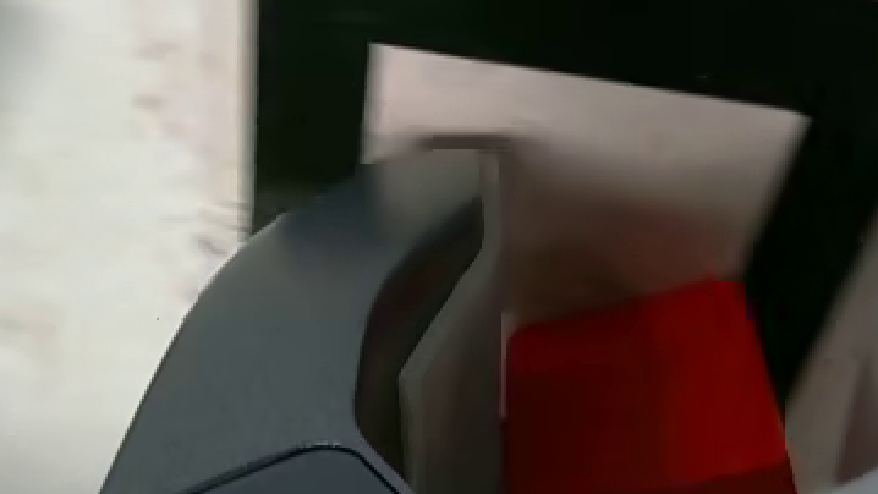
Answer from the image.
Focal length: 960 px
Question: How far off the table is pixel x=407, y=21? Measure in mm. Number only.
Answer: 0

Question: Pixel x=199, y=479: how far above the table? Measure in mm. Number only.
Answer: 76

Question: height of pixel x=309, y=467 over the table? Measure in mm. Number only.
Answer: 75

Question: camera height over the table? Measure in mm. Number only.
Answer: 125

